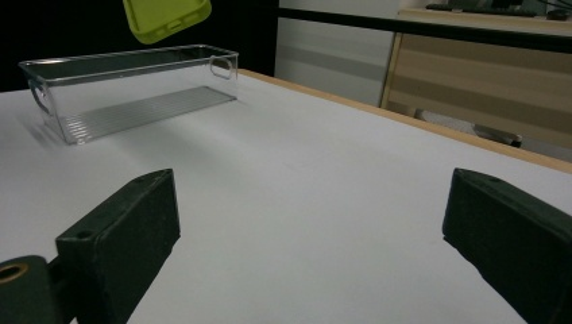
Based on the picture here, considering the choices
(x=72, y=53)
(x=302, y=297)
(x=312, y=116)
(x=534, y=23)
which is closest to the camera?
(x=302, y=297)

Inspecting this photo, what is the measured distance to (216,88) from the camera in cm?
44.7

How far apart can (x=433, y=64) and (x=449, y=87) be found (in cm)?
12.7

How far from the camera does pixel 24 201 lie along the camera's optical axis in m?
0.24

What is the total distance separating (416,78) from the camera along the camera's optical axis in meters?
1.40

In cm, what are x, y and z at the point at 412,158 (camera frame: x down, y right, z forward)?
(-0.4, 14.8, 34.2)

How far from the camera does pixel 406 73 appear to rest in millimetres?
1420

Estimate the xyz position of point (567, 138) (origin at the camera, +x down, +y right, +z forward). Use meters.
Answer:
(-0.089, 1.073, 1.110)

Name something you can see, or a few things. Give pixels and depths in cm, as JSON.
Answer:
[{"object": "case", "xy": [167, 16], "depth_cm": 27.1}, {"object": "bin", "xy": [135, 84], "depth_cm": 35.0}]

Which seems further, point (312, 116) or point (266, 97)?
point (266, 97)

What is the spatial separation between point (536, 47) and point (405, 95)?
640 mm

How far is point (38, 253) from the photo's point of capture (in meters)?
0.19

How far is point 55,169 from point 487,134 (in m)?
2.24

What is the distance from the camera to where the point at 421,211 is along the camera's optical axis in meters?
0.26

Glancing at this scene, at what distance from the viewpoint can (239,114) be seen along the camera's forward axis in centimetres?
43.3

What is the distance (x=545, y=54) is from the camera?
1.06 meters

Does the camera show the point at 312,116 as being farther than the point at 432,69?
No

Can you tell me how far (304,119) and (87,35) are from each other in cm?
94.7
